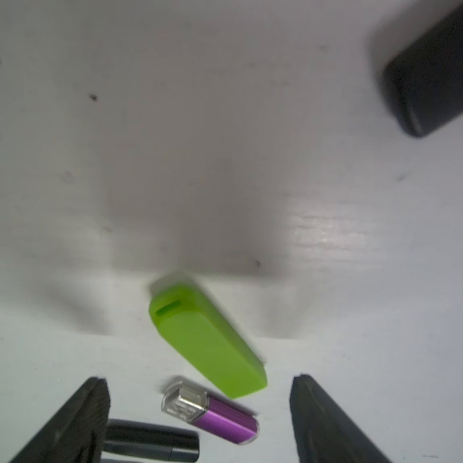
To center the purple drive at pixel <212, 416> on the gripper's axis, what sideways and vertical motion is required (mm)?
right by 4, down by 38
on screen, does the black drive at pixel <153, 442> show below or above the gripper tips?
below
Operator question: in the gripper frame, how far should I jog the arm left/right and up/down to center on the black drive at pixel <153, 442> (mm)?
left by 26, down by 68
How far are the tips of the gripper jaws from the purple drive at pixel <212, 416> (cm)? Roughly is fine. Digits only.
4
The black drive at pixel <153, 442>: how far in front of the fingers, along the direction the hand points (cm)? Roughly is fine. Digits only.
2
